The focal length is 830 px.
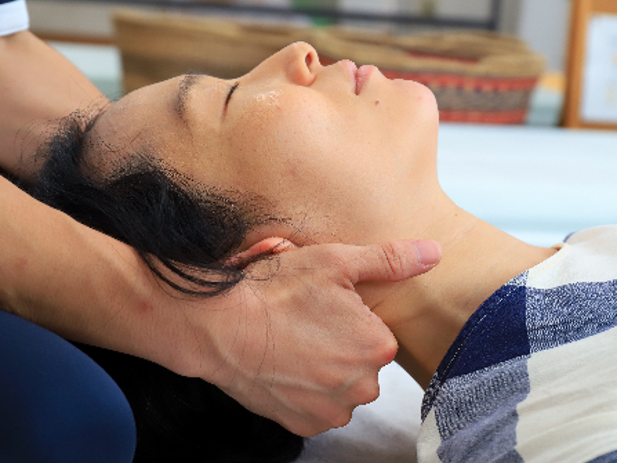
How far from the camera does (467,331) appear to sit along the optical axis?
888 mm

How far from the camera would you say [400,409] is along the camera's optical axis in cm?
124

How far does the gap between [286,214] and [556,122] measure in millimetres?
2347

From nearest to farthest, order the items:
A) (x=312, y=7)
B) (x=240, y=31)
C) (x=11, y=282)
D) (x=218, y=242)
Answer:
(x=11, y=282), (x=218, y=242), (x=240, y=31), (x=312, y=7)

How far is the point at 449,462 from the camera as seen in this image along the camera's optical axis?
84 centimetres

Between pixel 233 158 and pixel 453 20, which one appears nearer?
pixel 233 158

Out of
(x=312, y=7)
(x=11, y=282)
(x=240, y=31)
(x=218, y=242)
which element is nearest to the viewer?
(x=11, y=282)

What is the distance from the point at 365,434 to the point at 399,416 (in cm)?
8

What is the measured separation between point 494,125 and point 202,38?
3.25ft

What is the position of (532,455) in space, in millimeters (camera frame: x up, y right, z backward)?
(-204, 204, -748)

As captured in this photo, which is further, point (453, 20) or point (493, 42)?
point (453, 20)

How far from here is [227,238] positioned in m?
0.94

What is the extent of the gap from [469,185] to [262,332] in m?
1.24

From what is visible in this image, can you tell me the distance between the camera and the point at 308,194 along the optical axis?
942 mm

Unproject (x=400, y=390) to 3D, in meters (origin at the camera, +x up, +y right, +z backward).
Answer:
(-0.25, 0.15, -1.31)

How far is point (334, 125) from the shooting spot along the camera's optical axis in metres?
0.96

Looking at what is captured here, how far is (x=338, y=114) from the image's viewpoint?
975 mm

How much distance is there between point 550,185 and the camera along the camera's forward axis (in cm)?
196

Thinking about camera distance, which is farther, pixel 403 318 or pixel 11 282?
pixel 403 318

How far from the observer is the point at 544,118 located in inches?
122

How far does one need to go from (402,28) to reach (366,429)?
3.18 metres

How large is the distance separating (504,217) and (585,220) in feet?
0.64

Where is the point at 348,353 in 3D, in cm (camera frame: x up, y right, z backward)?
(-13, 4, -86)
